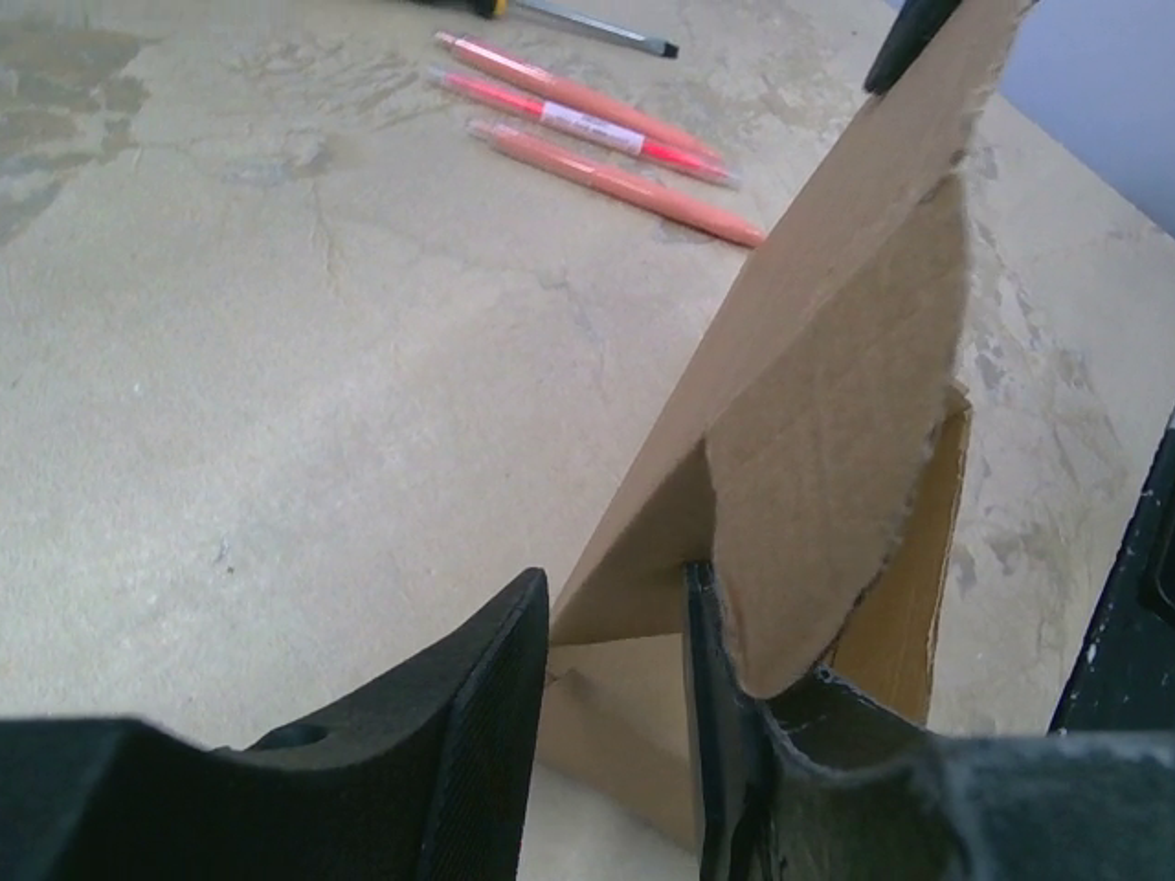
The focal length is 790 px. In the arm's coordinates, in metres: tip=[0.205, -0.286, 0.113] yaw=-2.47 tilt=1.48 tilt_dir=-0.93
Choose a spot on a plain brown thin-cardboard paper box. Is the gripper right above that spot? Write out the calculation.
Plain brown thin-cardboard paper box: pixel (777, 481)
Going straight down, the gripper lands at: (524, 729)
Error right in the picture ≈ -0.001 m
Error up in the picture ≈ -0.021 m (measured parallel to the ground, though from here the point appears above the landing spot)
Picture right, in the arm's axes = (cos(yaw), sin(yaw)) = (cos(-2.47), sin(-2.47)) = (-0.783, -0.622)
Picture up, in the arm's axes = (-sin(yaw), cos(yaw)) = (0.622, -0.783)
Move = error right × picture right + error up × picture up = -0.001 × (-0.783, -0.622) + (-0.021) × (0.622, -0.783) = (-0.012, 0.017) m
Target = tip + move = (0.205, -0.286) + (-0.012, 0.017) = (0.193, -0.269) m
Distance to move = √((-0.012)² + 0.017²) = 0.021 m
Lined up (within 0.02 m)? 0.021 ≥ 0.02, so no
